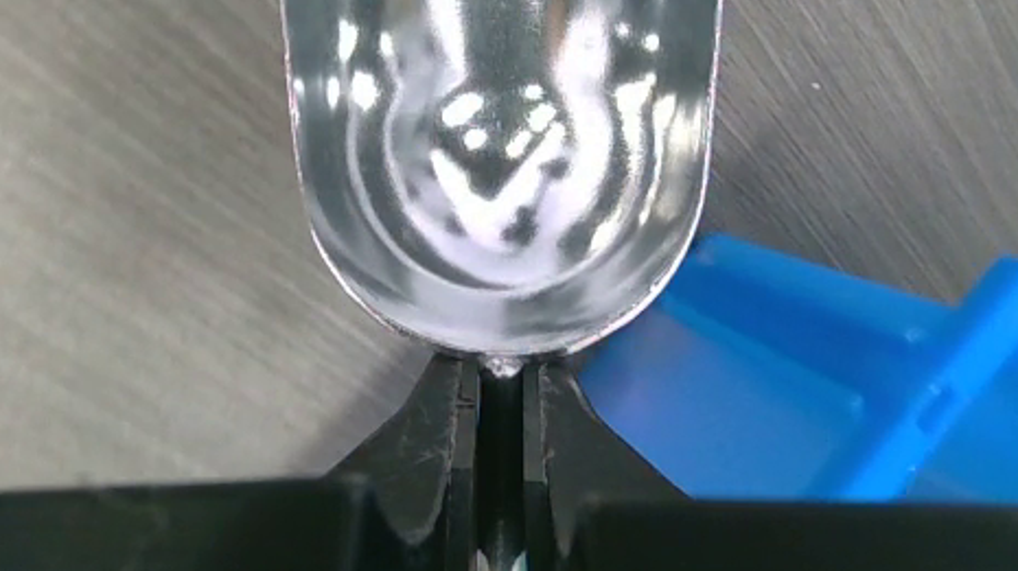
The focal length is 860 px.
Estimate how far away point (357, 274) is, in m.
0.125
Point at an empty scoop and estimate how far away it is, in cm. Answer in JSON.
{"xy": [500, 27], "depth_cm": 12.2}
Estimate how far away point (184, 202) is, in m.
0.207
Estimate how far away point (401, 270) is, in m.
0.126
